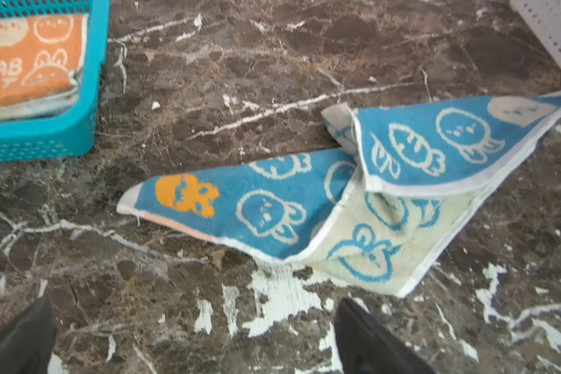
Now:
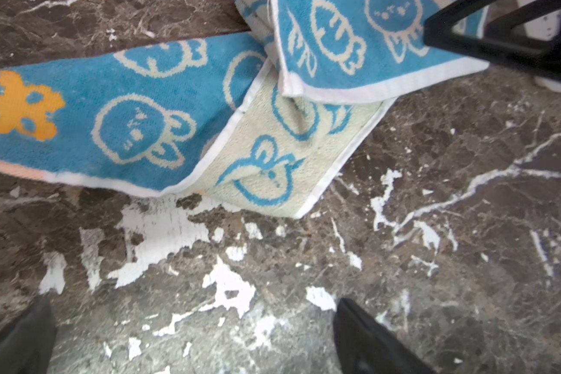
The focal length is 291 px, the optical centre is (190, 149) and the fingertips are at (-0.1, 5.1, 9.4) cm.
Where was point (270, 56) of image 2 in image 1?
[358, 164]
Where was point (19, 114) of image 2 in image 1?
[194, 200]
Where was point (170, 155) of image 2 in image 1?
[288, 234]
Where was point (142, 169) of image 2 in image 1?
[269, 242]
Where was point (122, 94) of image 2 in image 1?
[253, 189]
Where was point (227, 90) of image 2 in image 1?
[327, 188]
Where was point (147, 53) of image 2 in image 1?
[270, 163]
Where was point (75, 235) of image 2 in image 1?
[219, 290]
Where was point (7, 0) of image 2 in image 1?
[179, 132]
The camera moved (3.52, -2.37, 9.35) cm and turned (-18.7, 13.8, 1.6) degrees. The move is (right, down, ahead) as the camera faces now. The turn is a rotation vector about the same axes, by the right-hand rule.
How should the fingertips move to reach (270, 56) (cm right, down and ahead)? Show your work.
Match in image 1: (358, 164)
Lens distortion: small, but non-square pixels can throw off triangulation
Depth: about 20.0 cm
Right of the camera: about 5.5 cm
Down from the camera: about -6.0 cm
From the fingertips = (right, down, depth) - fingertips = (5.5, -6.0, 20.0) - (-0.1, 5.1, 9.4) = (5.6, -11.1, 10.6) cm
If I closed now, would that point be between the fingertips? no
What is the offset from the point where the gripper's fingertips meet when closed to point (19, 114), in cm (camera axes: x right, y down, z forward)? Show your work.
Match in image 1: (194, 200)
Lens distortion: small
Corrected for the turn = (194, 200) rotated by (18.7, -13.8, -1.6) degrees = (122, 105)
Shift in x = 122 - 19 = 103 px
Pixels from centre = 122 - 190 = -68 px
Depth = (focal length * move right - pixels from centre * move ahead) / shift = (291 * 3.52 - (-68) * 9.35) / 103 = (1024.32 - (-635.8)) / 103 = 1660.12 / 103 = 16.1 cm
Right of the camera = (x - centre x) * depth / focal length = (19 - 190) * 16.1 / 291 = -9.5 cm
Down from the camera = (y - centre y) * depth / focal length = (114 - 149) * 16.1 / 291 = -1.9 cm
From the fingertips = (right, down, depth) - fingertips = (-9.5, -1.9, 16.1) - (-0.1, 5.1, 9.4) = (-9.4, -7.0, 6.7) cm
If I closed now, would that point be between the fingertips? no
